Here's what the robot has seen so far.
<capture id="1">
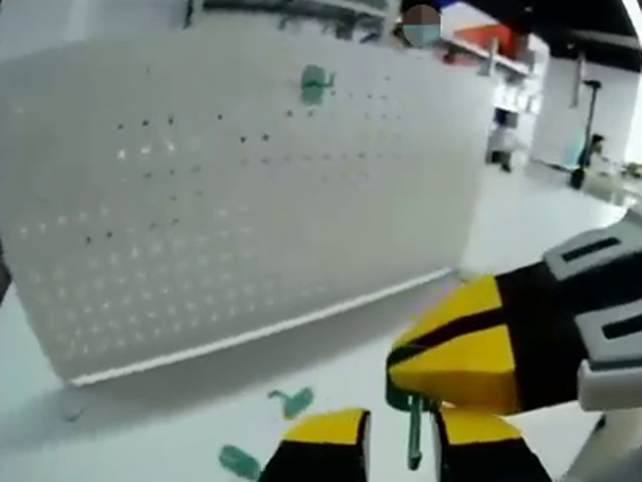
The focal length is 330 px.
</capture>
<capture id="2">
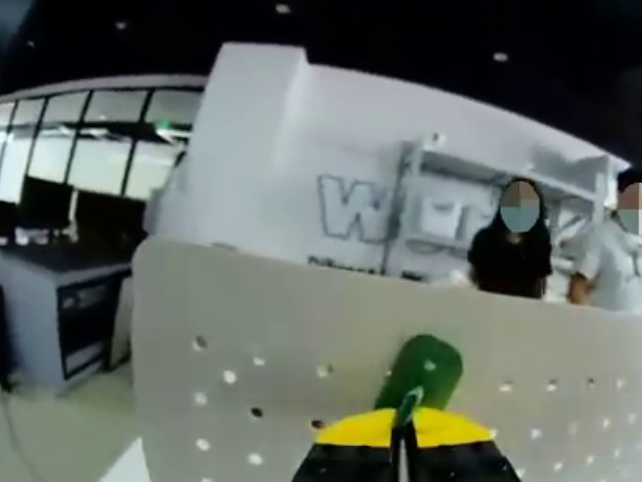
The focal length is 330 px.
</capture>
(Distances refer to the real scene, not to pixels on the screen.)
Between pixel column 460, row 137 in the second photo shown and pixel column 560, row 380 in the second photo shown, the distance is 2776 millimetres.
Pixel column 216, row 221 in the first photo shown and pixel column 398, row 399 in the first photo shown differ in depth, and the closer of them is pixel column 398, row 399 in the first photo shown.
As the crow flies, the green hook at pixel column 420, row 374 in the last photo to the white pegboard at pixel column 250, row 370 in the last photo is 67 millimetres.
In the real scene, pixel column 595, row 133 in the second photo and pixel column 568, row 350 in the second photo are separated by 3330 millimetres, point to point.
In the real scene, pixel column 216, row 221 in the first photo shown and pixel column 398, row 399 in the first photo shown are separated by 295 millimetres, point to point.
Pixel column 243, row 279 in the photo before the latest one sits 404 millimetres from the camera.
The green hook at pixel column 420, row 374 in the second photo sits 107 millimetres from the camera.
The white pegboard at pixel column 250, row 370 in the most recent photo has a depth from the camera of 126 millimetres.
